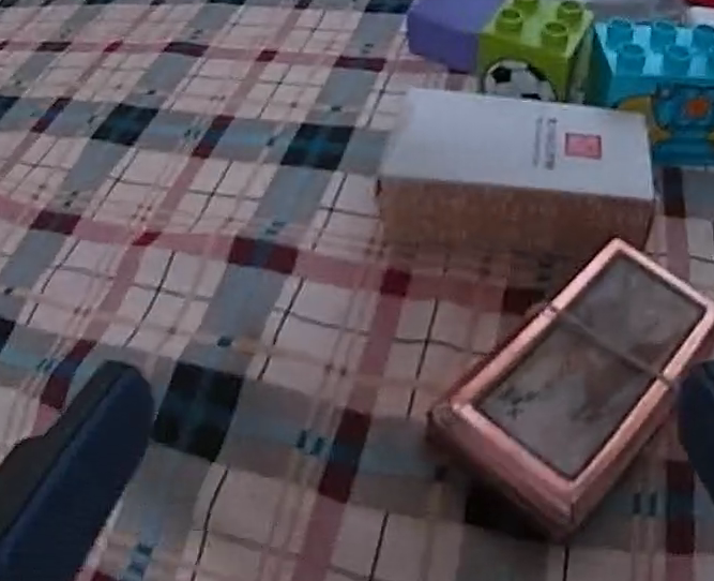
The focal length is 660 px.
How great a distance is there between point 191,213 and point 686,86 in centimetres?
16.5

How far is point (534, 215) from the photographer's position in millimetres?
177

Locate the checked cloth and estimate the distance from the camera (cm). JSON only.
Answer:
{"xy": [177, 200], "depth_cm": 21.5}

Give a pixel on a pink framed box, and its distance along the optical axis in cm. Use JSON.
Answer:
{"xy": [578, 389], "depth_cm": 14.1}

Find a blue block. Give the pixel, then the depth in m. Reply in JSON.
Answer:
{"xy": [690, 88], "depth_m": 0.179}

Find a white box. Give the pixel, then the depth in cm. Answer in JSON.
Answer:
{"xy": [519, 152], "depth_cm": 17.8}

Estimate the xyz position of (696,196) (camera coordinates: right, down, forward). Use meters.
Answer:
(0.112, -0.028, 0.195)

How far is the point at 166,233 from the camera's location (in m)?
0.206

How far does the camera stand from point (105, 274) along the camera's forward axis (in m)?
0.197

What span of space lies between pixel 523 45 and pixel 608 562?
152mm

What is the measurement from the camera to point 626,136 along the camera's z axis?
0.581 feet

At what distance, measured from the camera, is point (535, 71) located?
195mm

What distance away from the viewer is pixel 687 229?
186 millimetres

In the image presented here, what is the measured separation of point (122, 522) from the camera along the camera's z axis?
14.8 cm

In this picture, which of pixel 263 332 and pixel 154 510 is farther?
pixel 263 332

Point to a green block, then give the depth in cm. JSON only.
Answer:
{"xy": [535, 45], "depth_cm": 18.9}

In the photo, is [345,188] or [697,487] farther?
[345,188]

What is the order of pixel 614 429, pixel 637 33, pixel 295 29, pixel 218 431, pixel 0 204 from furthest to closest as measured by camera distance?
pixel 295 29 → pixel 0 204 → pixel 637 33 → pixel 218 431 → pixel 614 429

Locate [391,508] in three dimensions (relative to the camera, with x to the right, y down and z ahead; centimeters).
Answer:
(0.7, 5.1, 14.6)

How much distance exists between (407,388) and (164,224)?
3.88 inches

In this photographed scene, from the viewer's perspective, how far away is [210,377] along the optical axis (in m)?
0.171

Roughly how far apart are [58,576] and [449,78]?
0.219 m
